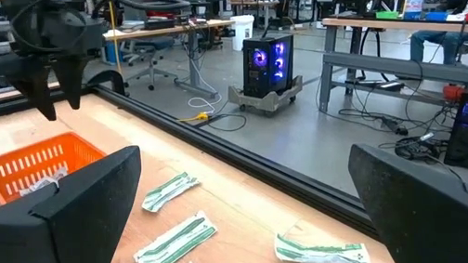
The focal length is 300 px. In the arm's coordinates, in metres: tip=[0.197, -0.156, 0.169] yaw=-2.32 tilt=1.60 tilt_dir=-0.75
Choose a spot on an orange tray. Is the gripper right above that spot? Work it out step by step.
Orange tray: pixel (12, 171)
Spot straight below the gripper: below the image
Offset right in the image ≈ -0.264 m
Offset up in the image ≈ 0.220 m
Image right, in the arm's axes = (cos(yaw), sin(yaw)) = (cos(-2.32), sin(-2.32)) = (-0.681, -0.732)
Image up, in the arm's axes = (-sin(yaw), cos(yaw)) = (0.732, -0.681)
Move = offset right · image right + offset up · image up = -0.264 · (-0.681, -0.732) + 0.220 · (0.732, -0.681) = (0.341, 0.043) m
New position = tip + move = (0.197, -0.156) + (0.341, 0.043) = (0.538, -0.113) m
Distance to move = √(0.341² + 0.043²) = 0.344 m
Lined up (within 0.02 m)? 0.344 ≥ 0.02, so no
